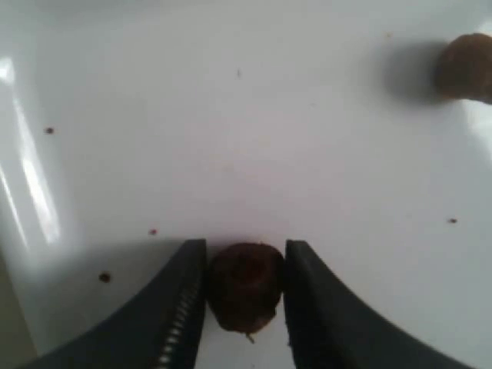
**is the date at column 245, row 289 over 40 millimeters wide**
no

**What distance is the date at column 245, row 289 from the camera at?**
Somewhere near 0.105 meters.

